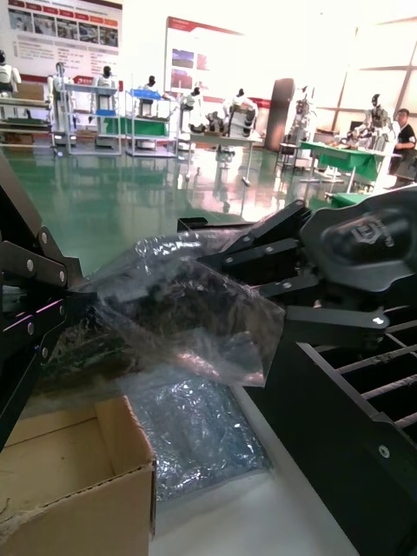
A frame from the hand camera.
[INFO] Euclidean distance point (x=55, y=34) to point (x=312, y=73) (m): 5.2
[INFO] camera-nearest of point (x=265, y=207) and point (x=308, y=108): point (x=265, y=207)
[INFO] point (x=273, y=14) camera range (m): 6.9
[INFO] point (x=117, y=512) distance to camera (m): 0.2
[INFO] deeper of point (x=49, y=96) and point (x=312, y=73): point (x=312, y=73)
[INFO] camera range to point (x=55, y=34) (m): 6.1
